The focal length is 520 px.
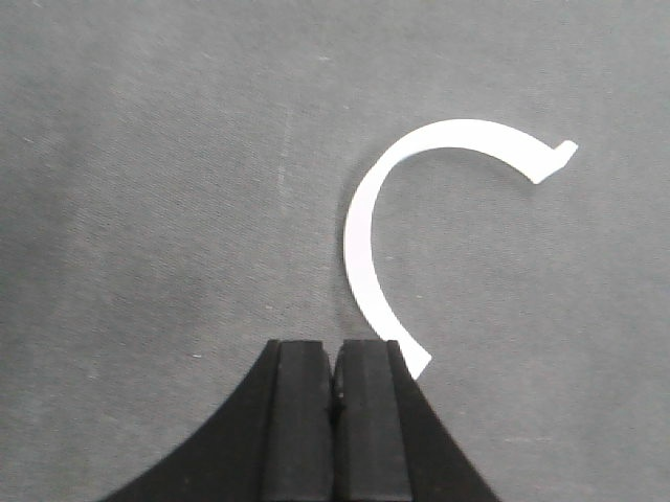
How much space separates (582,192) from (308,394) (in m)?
0.32

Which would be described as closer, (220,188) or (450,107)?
(220,188)

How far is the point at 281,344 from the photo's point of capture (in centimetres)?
10.7

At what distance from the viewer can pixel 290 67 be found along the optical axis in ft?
1.03

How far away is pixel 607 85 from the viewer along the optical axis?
379mm

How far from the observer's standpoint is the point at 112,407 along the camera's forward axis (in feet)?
0.80

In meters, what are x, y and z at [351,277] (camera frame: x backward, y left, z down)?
(-0.284, -0.015, 0.027)

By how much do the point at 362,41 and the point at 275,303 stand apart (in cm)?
17.9

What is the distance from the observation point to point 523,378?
0.986 feet

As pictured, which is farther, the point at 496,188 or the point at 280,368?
the point at 496,188

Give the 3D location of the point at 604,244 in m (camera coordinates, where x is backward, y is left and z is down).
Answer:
(-0.341, -0.185, 0.010)

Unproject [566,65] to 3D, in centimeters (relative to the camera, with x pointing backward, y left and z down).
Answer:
(-37.4, -17.5, -11.8)

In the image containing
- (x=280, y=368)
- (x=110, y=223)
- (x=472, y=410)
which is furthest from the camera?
(x=472, y=410)

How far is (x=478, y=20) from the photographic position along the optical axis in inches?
14.29

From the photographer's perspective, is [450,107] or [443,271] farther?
[450,107]

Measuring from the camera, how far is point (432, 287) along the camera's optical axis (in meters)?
0.30

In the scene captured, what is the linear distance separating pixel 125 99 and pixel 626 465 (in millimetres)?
356

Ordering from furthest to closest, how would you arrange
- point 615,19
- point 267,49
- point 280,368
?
point 615,19 → point 267,49 → point 280,368

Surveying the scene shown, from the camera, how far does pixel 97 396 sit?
9.54 inches

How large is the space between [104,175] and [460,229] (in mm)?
205

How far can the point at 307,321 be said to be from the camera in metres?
0.28

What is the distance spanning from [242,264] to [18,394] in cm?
11.8

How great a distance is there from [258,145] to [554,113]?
210 millimetres
